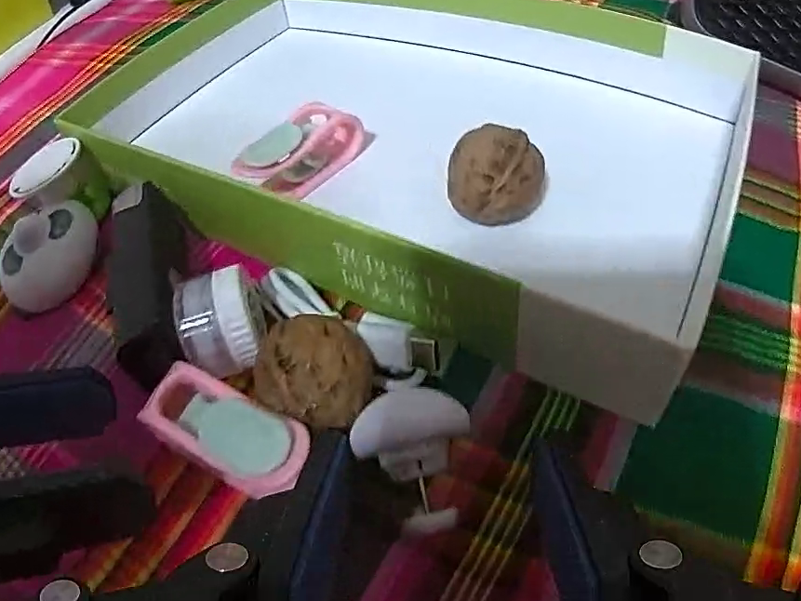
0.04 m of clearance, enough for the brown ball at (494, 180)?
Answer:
yes
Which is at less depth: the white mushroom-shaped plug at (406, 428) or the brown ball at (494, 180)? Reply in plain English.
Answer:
Depth-wise, of the white mushroom-shaped plug at (406, 428) and the brown ball at (494, 180), the nearer is the white mushroom-shaped plug.
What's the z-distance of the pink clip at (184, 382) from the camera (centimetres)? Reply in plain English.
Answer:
The estimated depth of the pink clip at (184, 382) from the camera is 12.6 cm.
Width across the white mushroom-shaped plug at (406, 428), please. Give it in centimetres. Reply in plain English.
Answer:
The estimated width of the white mushroom-shaped plug at (406, 428) is 1.9 cm.
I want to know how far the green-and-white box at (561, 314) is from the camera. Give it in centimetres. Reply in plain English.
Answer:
Looking through the camera, the green-and-white box at (561, 314) is about 11.7 cm away.
